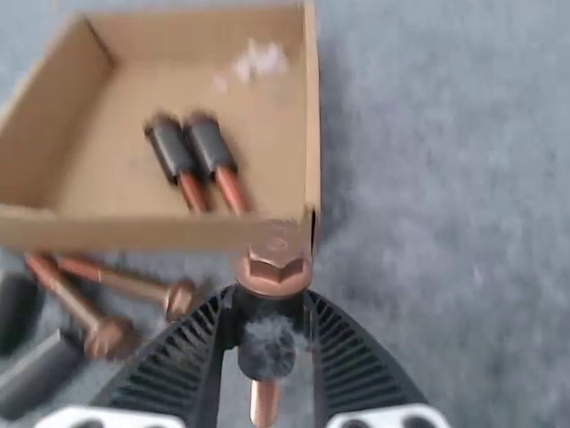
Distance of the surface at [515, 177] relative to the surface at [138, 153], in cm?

20.4 centimeters.

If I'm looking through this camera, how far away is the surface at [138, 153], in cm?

23.0 centimeters.

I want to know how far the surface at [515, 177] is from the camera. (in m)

0.206 meters.

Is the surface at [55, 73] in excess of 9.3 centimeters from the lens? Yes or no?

Yes.

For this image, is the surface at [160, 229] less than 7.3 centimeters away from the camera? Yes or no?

No.

